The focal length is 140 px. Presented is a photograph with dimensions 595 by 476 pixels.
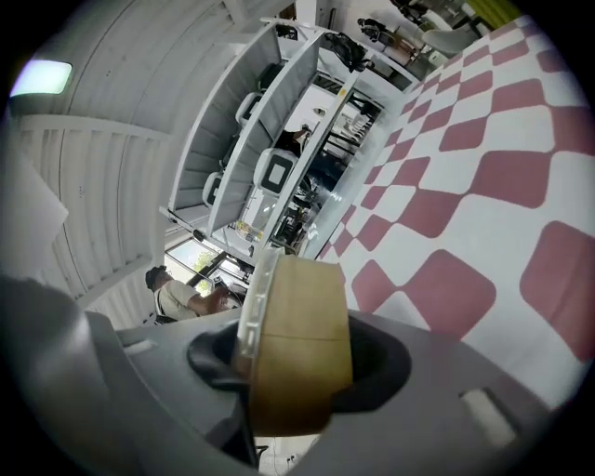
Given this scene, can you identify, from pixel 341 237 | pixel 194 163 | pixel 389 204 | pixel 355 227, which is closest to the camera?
pixel 389 204

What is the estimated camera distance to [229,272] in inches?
231.04

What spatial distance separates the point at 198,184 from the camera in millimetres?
1260

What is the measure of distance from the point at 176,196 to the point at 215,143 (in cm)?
66.6

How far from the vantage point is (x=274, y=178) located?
961mm

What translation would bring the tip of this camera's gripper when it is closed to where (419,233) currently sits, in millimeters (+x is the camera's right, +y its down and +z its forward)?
(185, -60, 61)

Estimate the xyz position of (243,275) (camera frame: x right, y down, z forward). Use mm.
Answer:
(-2519, 1689, 6030)

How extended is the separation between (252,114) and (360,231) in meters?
1.09

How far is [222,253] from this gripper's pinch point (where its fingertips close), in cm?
758.5

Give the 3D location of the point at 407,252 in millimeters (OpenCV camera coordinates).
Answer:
(162, 20, 177)

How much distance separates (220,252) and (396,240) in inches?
301.22

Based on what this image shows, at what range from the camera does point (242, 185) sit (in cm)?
131.4

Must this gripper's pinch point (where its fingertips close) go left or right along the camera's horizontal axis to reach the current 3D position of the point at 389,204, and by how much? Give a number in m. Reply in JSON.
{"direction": "right", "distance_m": 0.203}

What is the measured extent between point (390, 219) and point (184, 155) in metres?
1.45

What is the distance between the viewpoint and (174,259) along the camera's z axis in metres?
4.77

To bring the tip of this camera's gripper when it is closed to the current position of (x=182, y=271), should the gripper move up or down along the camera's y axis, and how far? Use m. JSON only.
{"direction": "down", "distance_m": 1.295}

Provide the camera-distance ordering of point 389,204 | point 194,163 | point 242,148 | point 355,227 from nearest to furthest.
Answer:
point 389,204
point 355,227
point 242,148
point 194,163

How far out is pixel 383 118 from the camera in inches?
42.64

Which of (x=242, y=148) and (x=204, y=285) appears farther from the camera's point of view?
(x=204, y=285)

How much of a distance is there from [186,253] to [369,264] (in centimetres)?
756.3

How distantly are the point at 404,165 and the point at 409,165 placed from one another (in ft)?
0.07

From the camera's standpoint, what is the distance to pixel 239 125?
4.344 ft

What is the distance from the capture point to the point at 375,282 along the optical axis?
21.3cm

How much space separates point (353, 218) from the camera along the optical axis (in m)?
0.41

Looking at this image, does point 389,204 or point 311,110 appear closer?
point 389,204

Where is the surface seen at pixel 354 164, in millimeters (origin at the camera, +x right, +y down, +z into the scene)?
(591, -786, 1316)

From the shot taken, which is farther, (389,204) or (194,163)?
(194,163)
